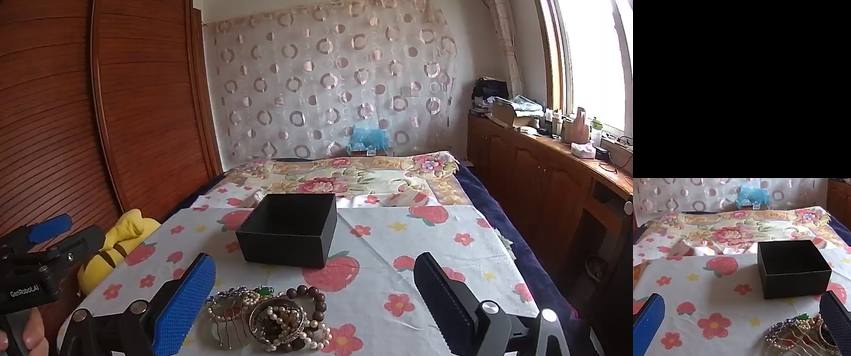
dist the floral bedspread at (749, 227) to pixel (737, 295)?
Around 102.9 cm, point to point.
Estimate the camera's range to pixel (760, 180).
Pixel (760, 180) sits about 207.5 cm away.
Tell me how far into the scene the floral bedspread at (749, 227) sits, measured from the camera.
Roughly 134.5 cm.
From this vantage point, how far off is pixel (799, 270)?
About 42.3 cm from the camera.
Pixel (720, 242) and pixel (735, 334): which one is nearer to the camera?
It's pixel (735, 334).
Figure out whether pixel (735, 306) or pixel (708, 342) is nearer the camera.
Looks like pixel (708, 342).
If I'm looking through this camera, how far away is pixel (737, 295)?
Close to 37.3 cm.
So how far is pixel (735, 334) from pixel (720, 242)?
approx 90.8 cm
